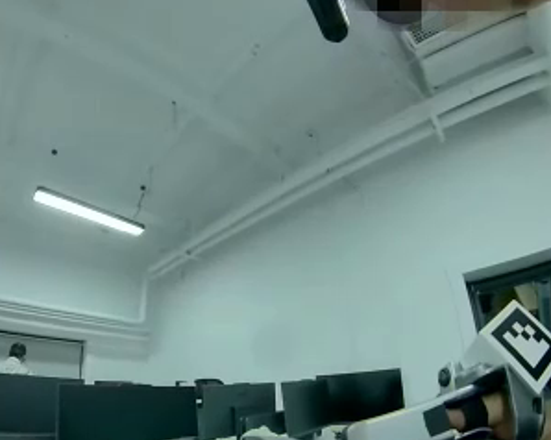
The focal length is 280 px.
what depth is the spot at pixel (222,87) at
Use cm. ~237.0 centimeters.
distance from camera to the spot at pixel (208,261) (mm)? ~3655 millimeters.
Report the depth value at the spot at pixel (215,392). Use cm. ~134.6 centimeters.
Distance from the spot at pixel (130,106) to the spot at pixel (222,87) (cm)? ~83.0 centimeters.
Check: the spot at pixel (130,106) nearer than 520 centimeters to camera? Yes.
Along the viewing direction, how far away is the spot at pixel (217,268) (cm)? ~347.0 centimeters.
